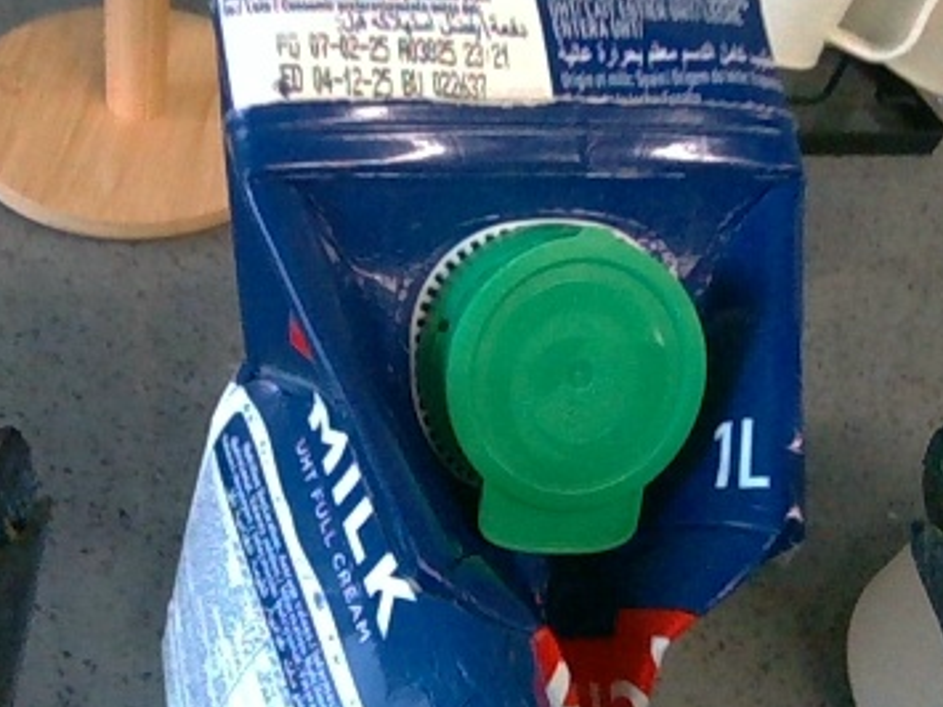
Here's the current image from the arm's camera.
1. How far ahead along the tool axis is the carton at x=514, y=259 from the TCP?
The carton at x=514, y=259: 0.5 inches.
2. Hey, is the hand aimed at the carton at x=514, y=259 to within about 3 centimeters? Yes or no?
yes
